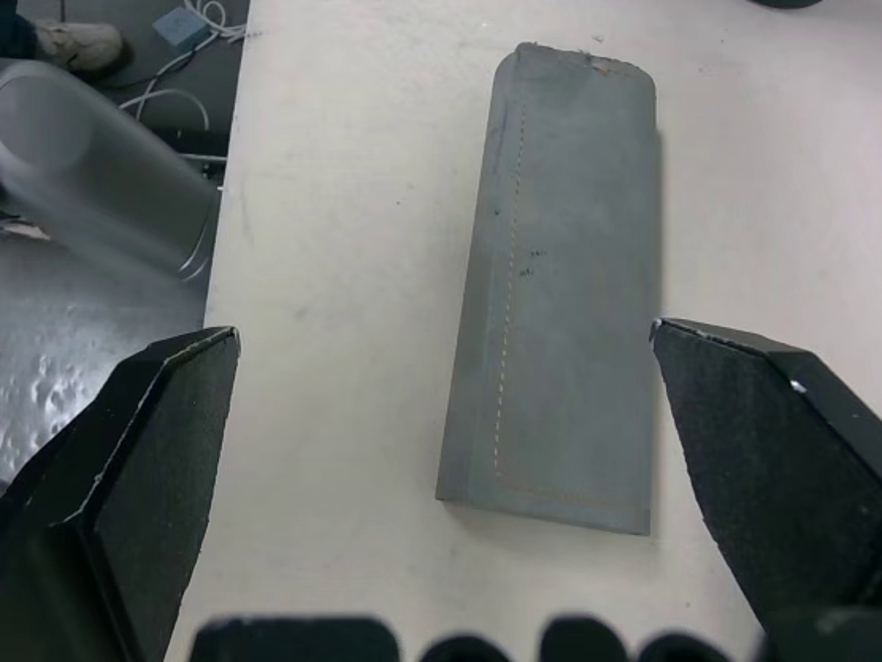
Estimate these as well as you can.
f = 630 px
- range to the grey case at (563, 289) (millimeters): 191
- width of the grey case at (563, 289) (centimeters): 6
